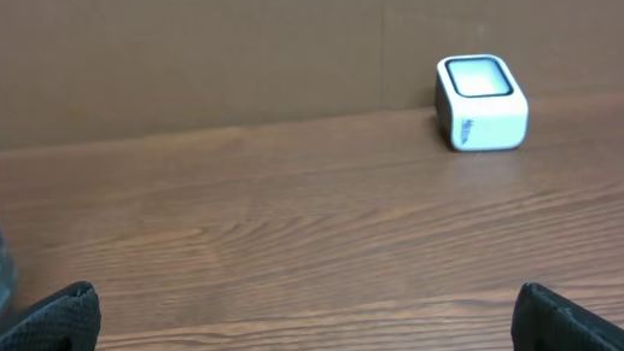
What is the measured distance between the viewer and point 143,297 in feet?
1.071

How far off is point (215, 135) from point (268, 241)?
27.3 centimetres

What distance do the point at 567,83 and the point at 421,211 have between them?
1.414 ft

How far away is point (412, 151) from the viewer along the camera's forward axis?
0.514 metres

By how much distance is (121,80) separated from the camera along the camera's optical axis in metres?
0.589

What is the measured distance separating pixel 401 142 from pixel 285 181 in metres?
0.174

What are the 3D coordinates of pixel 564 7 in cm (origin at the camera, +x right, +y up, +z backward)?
(37.6, 25.0, -58.5)

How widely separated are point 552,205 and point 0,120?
777 millimetres

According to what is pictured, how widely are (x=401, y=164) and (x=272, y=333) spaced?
0.901ft

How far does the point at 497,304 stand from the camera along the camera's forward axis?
30.0cm

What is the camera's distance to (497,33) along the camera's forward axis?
596 millimetres

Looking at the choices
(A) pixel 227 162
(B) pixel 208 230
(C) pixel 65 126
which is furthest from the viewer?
(C) pixel 65 126

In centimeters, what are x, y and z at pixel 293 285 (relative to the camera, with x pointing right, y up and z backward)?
(-1.5, -9.1, -32.9)

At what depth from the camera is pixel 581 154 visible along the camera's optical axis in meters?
0.480

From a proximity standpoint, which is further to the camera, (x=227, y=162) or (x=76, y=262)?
(x=227, y=162)

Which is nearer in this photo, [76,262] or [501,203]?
[76,262]

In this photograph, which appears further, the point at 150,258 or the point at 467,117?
the point at 467,117

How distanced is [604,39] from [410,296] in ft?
1.871

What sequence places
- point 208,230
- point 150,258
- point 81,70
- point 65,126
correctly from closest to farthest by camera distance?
point 150,258, point 208,230, point 81,70, point 65,126

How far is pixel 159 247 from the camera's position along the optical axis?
380 mm

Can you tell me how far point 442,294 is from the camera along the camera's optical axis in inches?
12.25

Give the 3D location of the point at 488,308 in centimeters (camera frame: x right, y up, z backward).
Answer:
(13.1, -9.9, -29.8)

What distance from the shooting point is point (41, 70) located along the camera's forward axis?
0.572 metres
